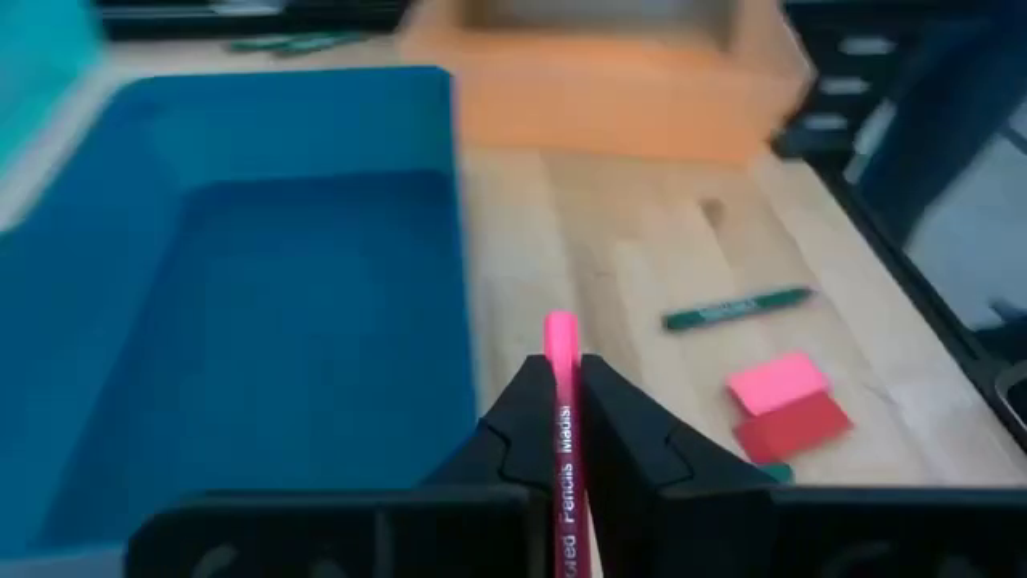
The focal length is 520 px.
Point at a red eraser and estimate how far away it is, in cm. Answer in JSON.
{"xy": [790, 431], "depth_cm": 23.2}
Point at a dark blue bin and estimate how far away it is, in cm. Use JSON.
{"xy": [236, 339], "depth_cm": 26.0}
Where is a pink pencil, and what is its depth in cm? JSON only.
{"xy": [562, 321], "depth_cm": 10.9}
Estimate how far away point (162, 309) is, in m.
0.27
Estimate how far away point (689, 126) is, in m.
0.34
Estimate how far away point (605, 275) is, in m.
0.29
